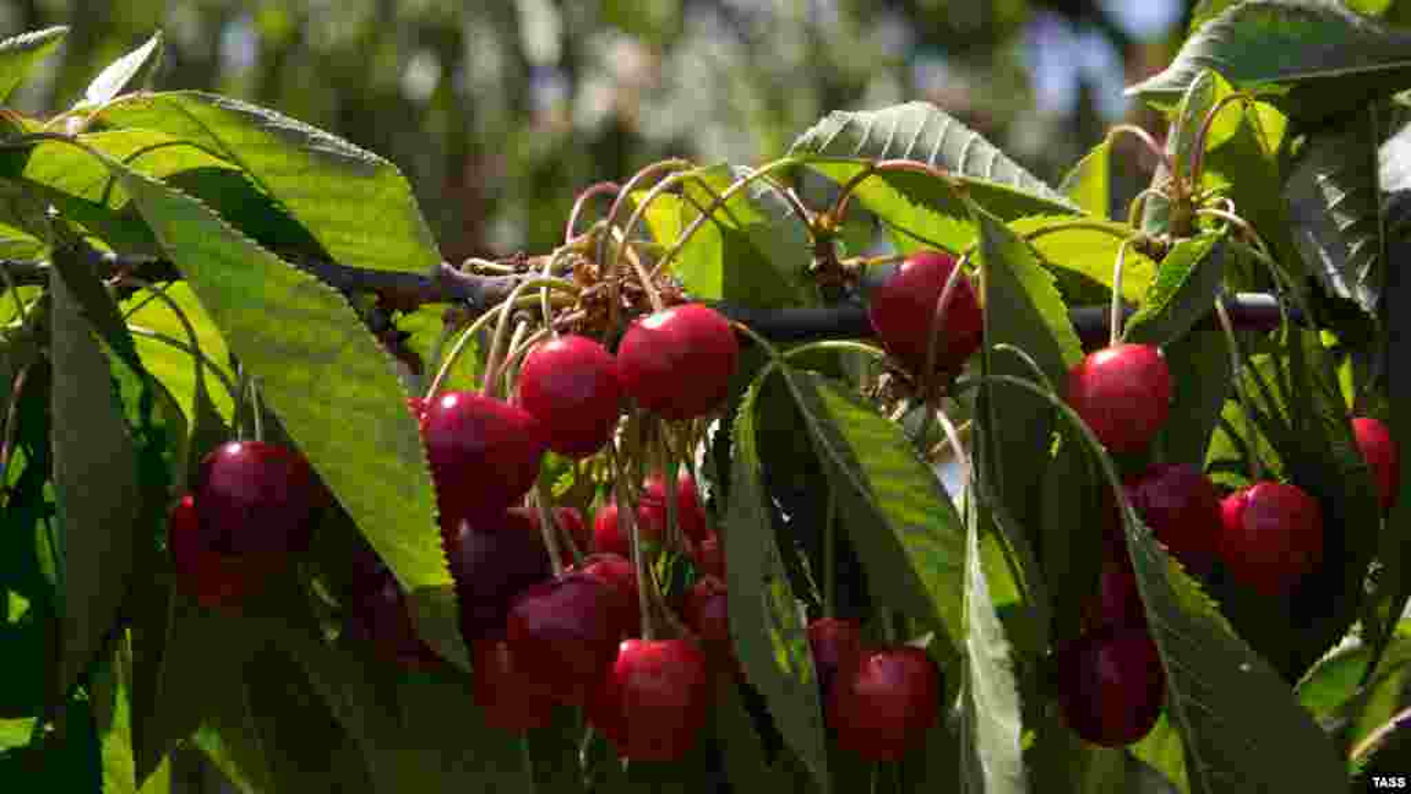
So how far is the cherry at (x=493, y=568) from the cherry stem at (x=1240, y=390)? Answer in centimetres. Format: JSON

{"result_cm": 14.5}

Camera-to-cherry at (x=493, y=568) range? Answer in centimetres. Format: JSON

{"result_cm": 48.1}

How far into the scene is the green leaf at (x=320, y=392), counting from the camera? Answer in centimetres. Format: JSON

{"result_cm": 44.8}

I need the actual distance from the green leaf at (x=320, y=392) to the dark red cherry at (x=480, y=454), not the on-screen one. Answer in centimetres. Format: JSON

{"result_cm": 3.3}

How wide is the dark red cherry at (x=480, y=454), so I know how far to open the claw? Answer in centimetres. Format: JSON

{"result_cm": 2.1}

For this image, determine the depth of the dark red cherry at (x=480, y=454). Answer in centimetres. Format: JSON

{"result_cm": 46.8}

